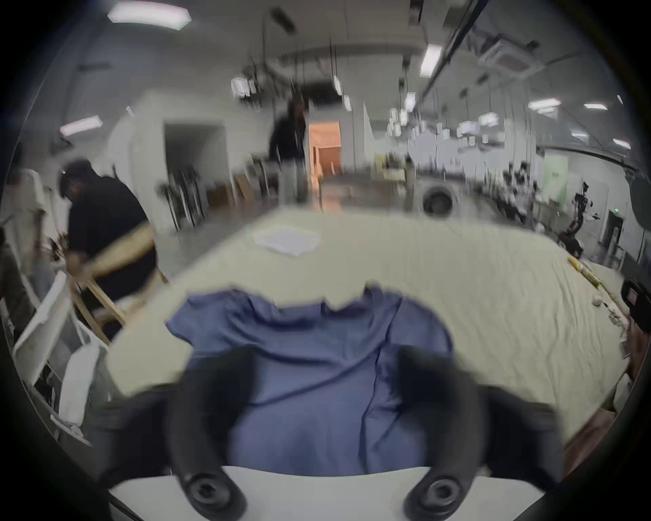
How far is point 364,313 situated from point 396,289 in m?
0.13

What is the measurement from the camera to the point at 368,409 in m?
0.20

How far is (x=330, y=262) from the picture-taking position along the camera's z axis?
0.52m

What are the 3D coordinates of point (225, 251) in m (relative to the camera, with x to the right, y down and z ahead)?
(-0.332, -0.033, 0.582)

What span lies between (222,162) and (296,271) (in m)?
5.23

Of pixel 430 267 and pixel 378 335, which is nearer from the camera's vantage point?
pixel 378 335

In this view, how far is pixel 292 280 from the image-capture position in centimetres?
44.8

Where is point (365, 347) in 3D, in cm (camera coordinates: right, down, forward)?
(5.9, 13.1, 26.8)

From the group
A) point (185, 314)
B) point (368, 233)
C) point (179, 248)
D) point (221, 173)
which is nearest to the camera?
point (185, 314)

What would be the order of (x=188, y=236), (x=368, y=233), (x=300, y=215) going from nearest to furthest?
(x=368, y=233) → (x=300, y=215) → (x=188, y=236)

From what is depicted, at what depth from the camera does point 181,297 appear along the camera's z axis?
14.83 inches

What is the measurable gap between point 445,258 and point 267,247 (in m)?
0.56

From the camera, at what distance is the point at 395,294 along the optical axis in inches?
14.45

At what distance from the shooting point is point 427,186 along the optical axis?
173.4 cm

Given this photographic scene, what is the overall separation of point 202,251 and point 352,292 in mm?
2228

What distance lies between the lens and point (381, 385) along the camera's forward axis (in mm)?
222

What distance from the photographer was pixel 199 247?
2.10 meters

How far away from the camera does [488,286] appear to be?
401 millimetres

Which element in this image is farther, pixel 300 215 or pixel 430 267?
pixel 300 215

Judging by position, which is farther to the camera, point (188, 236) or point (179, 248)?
point (188, 236)

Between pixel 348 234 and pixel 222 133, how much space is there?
17.629 ft

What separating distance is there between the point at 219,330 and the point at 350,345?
22.4 centimetres

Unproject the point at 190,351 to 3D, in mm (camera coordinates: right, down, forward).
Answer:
(-238, 159, 259)
